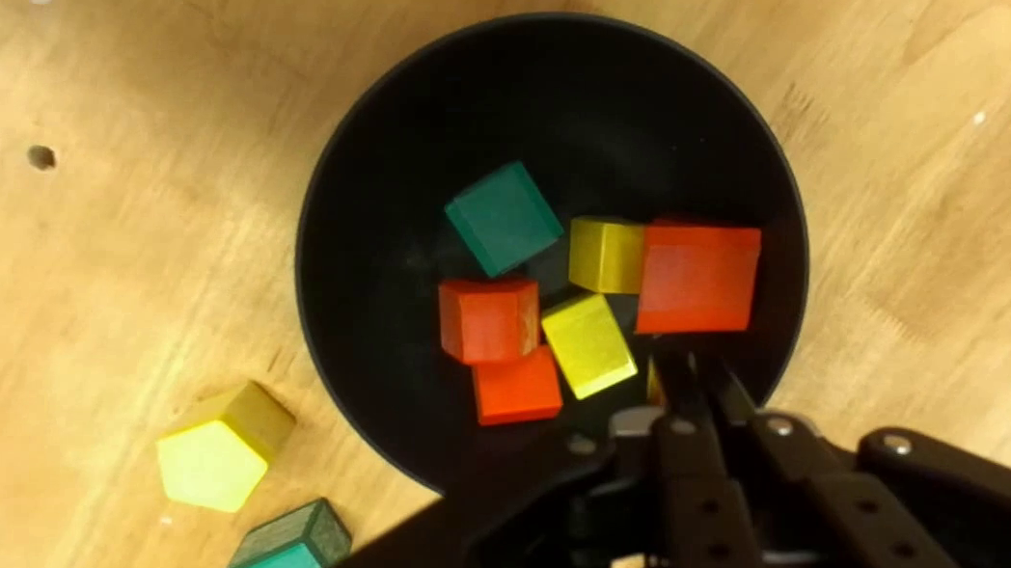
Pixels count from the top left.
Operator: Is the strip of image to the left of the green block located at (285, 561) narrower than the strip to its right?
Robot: Yes.
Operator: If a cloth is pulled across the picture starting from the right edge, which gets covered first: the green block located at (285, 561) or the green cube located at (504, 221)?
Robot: The green cube.
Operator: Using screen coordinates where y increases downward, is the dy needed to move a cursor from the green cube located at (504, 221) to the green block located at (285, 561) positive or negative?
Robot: Positive.
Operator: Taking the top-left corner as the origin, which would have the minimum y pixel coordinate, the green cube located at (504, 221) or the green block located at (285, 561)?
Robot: The green cube.
